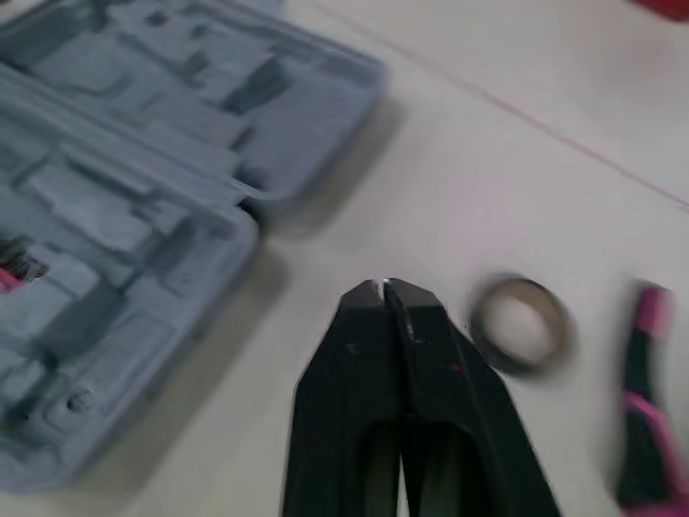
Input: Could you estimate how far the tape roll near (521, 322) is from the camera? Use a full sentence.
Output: The z-distance from the camera to the tape roll near (521, 322) is 18.4 centimetres.
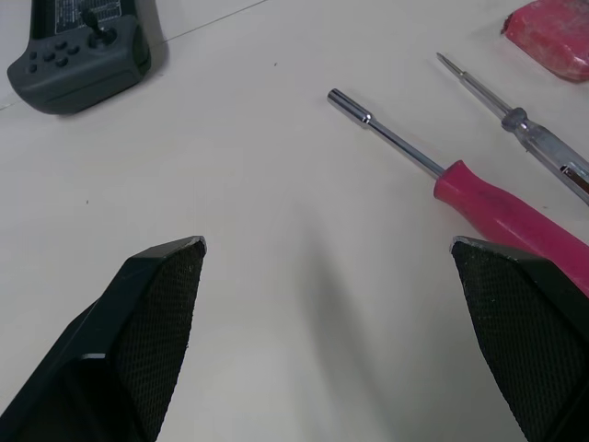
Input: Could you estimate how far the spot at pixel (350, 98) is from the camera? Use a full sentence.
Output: The z-distance from the camera to the spot at pixel (350, 98) is 22.6 centimetres.
